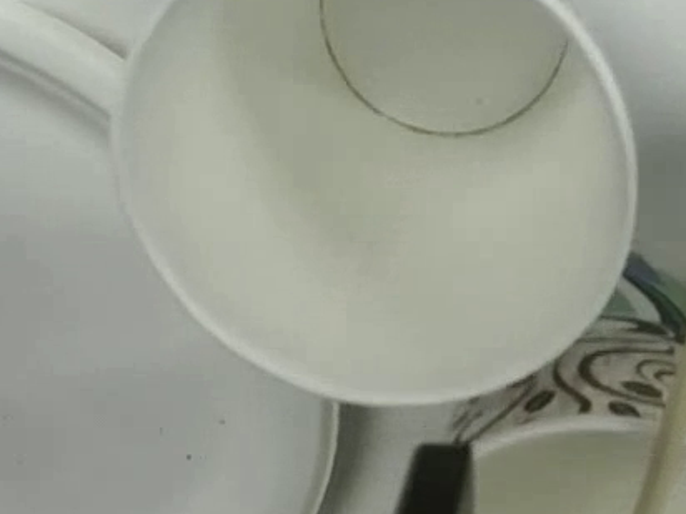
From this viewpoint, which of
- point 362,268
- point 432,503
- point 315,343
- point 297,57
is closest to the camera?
point 432,503

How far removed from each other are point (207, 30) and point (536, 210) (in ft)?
0.268

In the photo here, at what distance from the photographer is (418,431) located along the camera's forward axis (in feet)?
1.196

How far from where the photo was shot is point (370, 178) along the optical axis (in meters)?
0.294

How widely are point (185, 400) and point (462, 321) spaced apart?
149 mm

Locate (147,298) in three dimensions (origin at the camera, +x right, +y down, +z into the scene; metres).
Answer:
(-0.053, 0.012, 0.358)

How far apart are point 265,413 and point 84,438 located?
0.194 ft

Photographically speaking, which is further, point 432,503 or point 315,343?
point 315,343

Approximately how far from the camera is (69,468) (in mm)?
390

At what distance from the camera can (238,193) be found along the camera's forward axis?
0.248 metres

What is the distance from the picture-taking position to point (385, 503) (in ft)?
1.239

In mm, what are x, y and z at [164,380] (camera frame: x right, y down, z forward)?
(-51, 36, 369)

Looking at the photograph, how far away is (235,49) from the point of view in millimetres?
244

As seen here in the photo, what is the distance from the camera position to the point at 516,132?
1.003 feet

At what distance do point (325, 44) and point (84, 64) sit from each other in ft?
0.193

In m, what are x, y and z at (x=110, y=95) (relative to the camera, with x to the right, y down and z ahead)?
(-0.055, -0.039, 0.320)

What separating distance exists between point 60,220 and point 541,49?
13.9 cm

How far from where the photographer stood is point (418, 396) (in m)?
0.225

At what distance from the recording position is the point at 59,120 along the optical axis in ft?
1.108

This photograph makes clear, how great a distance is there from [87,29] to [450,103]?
3.66 inches

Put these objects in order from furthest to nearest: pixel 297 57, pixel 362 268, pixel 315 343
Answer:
pixel 297 57
pixel 362 268
pixel 315 343

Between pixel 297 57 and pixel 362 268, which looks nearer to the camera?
pixel 362 268

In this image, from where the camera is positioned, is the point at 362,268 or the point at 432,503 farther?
the point at 362,268
